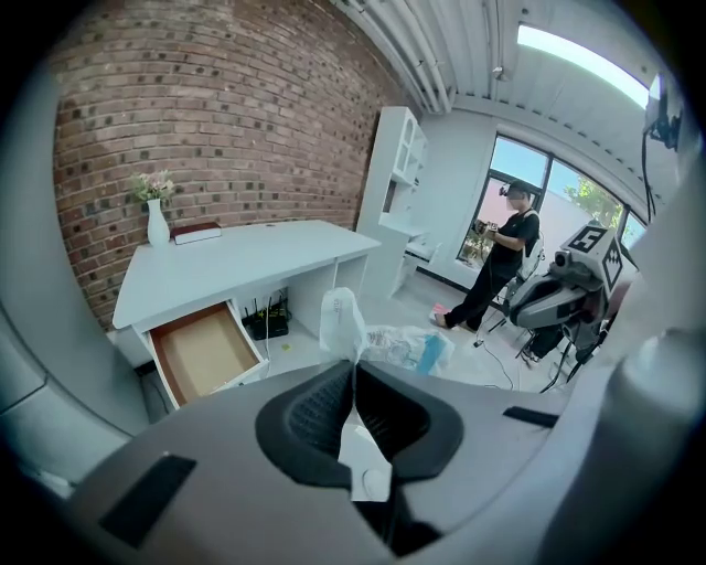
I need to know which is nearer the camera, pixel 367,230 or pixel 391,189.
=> pixel 367,230
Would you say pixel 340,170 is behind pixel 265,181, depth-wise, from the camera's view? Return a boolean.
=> true
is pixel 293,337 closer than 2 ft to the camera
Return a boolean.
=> false
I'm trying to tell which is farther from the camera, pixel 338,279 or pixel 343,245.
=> pixel 338,279
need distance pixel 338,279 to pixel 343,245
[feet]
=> 1.5 ft
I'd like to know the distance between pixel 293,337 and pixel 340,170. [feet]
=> 5.1 ft
